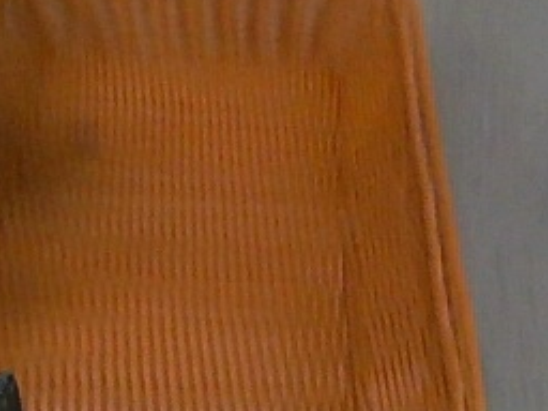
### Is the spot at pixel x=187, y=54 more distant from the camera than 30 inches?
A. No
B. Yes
A.

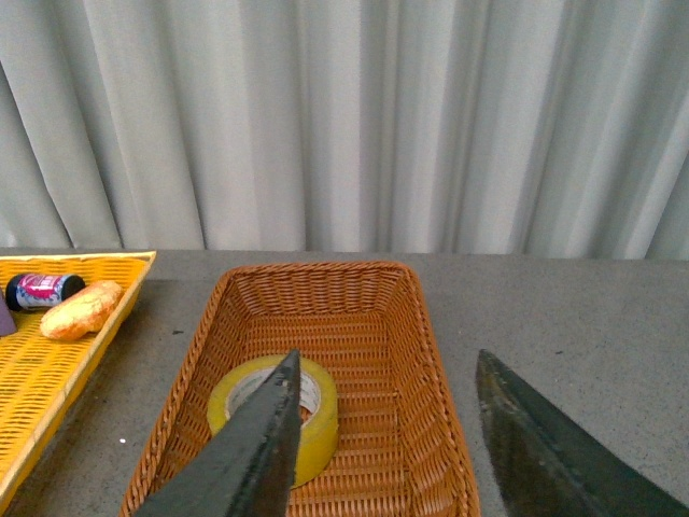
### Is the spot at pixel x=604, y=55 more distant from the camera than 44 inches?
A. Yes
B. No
B.

